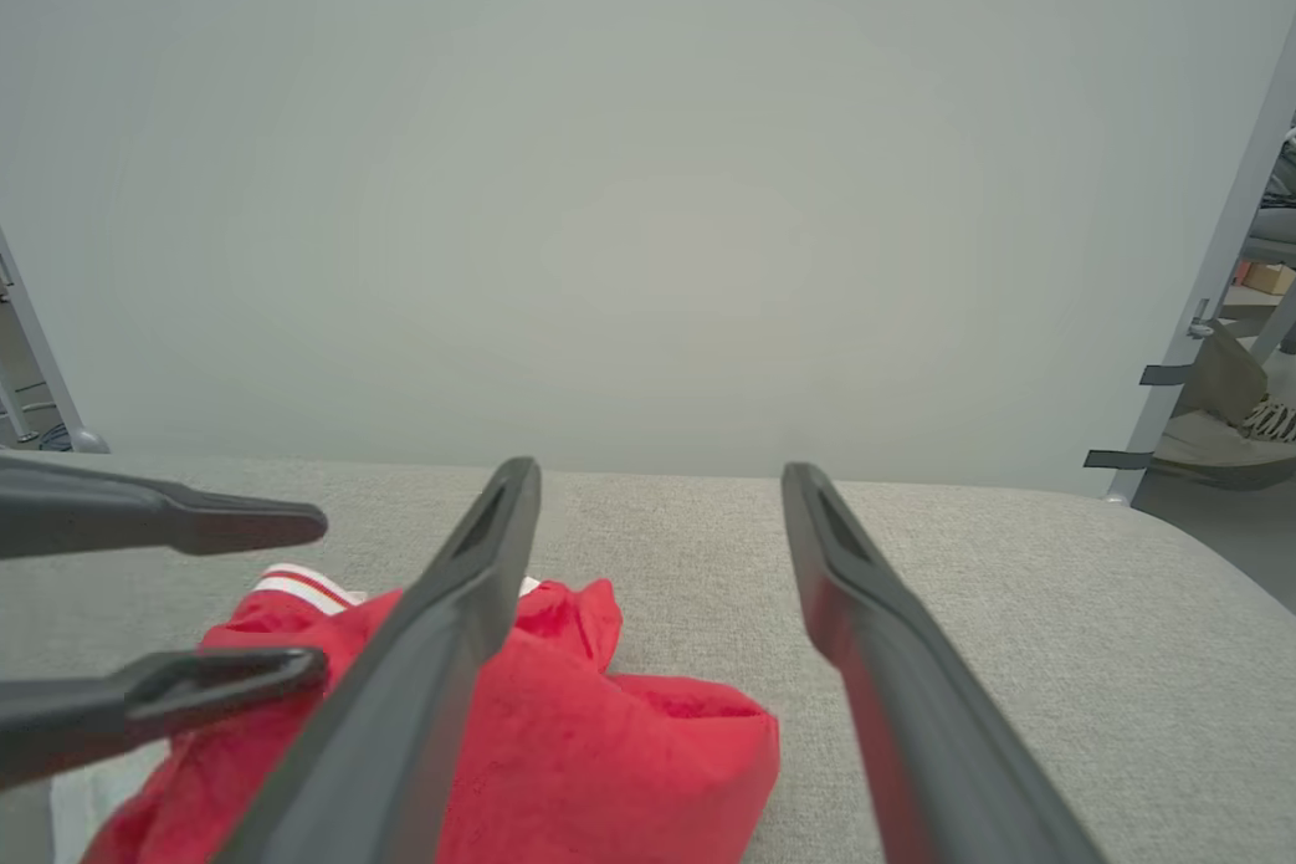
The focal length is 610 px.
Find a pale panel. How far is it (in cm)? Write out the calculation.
Position in the image: (592, 226)
Endpoints: (8, 236), (1210, 236)
Apparent span = 1210 - 8 = 1202 px
True span ≈ 116.6 cm
Depth = focal length × true span / apparent span = 610 × 116.6 / 1202 = 59.2 cm
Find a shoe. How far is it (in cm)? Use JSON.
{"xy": [1251, 429], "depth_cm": 92.5}
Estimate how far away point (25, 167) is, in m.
0.577
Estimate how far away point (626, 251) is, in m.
0.558
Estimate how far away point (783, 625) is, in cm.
28.4
